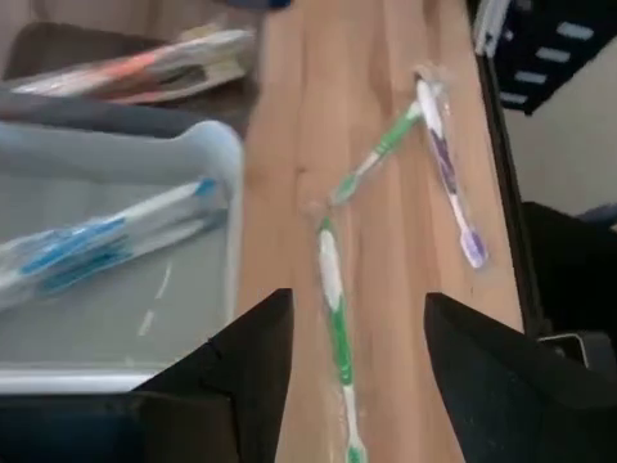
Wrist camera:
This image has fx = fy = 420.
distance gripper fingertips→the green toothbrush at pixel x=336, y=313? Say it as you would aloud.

one hundred ninety millimetres

